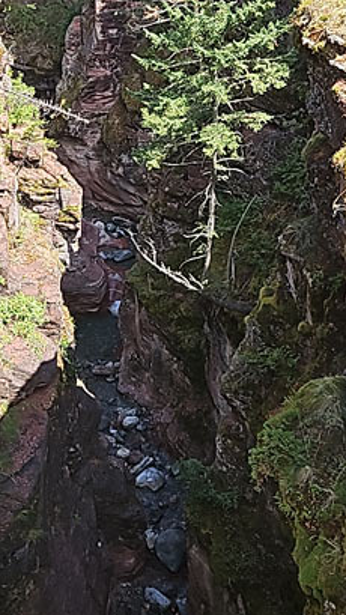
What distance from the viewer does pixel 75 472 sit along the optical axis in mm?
19652

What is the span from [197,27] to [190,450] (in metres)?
11.8

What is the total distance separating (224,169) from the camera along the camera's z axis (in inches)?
702

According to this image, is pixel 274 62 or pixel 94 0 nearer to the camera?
pixel 274 62

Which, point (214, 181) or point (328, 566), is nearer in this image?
point (328, 566)

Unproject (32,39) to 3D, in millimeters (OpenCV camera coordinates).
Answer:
(-7094, -13445, 34727)

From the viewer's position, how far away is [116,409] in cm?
2532

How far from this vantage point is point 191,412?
21.9 metres

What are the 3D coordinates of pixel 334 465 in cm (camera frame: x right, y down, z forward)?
(182, 171, 901)

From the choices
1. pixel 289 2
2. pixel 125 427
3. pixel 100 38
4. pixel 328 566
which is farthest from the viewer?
pixel 100 38

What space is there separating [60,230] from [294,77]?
500 inches

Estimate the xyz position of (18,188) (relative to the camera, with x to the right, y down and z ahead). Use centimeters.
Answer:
(-493, -378, 2287)

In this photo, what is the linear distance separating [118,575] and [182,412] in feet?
14.7

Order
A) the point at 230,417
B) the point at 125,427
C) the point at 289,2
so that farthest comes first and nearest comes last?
1. the point at 125,427
2. the point at 289,2
3. the point at 230,417

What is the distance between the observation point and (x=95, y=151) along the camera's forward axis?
30624 millimetres

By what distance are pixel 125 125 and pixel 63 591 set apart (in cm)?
1751

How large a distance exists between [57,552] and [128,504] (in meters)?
4.49

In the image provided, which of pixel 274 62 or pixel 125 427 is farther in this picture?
pixel 125 427

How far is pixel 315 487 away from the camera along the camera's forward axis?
8977 mm

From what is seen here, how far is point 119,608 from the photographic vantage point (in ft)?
65.2

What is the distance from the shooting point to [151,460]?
77.0 feet

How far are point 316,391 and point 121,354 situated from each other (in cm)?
1775

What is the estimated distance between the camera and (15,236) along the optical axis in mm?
19718
